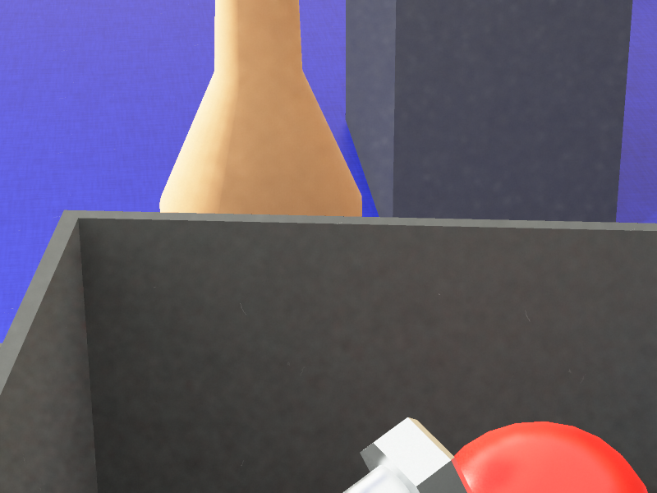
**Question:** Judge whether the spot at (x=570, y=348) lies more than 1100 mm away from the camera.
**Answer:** no

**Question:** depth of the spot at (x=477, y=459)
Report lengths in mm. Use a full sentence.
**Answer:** The spot at (x=477, y=459) has a depth from the camera of 490 mm.

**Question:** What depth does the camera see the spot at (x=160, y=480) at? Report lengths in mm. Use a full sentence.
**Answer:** From the look of it, the spot at (x=160, y=480) is 606 mm from the camera.

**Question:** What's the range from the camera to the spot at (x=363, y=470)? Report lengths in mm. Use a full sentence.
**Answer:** The distance between the lens and the spot at (x=363, y=470) is 599 mm.

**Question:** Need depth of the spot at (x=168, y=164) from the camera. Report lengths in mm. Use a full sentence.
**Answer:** The estimated depth of the spot at (x=168, y=164) from the camera is 2797 mm.

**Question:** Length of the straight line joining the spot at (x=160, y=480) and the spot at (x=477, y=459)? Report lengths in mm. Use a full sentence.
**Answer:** The spot at (x=160, y=480) and the spot at (x=477, y=459) sit about 154 mm from each other.

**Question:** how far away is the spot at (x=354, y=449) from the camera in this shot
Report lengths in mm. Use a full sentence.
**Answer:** The estimated depth of the spot at (x=354, y=449) from the camera is 596 mm.

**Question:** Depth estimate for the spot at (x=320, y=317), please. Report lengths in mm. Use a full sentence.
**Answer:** From the viewpoint of this photo, the spot at (x=320, y=317) is 574 mm away.

